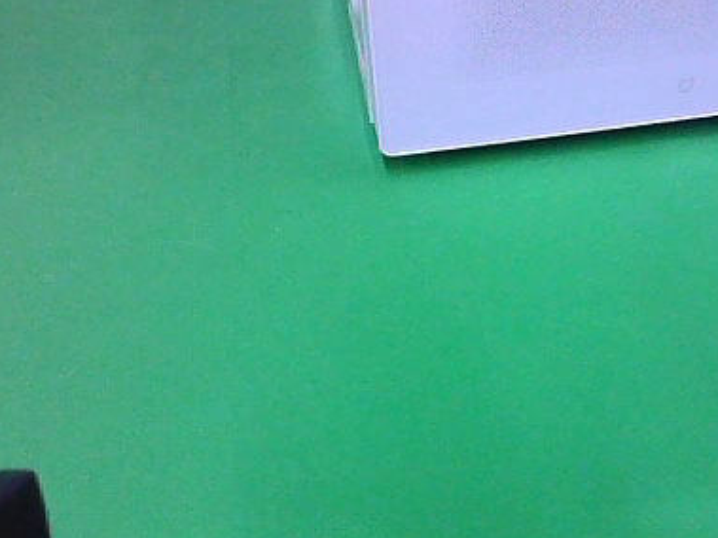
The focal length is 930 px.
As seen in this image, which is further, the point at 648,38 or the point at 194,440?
the point at 648,38

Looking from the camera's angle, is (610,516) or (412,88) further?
(412,88)

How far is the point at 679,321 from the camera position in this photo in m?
0.447

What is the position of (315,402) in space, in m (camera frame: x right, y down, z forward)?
(-0.020, 0.062, 0.436)

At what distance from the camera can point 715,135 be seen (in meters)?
0.538

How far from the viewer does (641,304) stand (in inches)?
17.99

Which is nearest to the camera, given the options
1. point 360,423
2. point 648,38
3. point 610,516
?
point 610,516

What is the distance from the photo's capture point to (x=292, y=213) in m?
0.527

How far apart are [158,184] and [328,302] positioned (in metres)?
0.142

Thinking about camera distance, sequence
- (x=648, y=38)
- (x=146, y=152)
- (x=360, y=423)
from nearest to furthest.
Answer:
(x=360, y=423)
(x=648, y=38)
(x=146, y=152)

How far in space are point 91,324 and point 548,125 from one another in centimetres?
26.9

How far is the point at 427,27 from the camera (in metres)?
0.467

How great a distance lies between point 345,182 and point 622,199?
15.7 centimetres

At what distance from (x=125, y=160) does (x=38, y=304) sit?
115 millimetres

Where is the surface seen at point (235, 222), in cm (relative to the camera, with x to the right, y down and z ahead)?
(-6.8, -2.6, 52.7)

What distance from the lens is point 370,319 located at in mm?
468

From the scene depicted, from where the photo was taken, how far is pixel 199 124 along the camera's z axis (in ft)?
1.943

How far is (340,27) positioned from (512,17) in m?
0.207

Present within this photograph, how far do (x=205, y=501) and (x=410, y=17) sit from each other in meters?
0.246

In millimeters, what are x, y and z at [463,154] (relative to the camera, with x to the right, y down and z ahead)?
(61, -68, 548)

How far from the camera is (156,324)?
0.479m

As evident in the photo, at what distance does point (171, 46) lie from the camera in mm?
654

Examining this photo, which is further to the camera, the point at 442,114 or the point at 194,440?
the point at 442,114
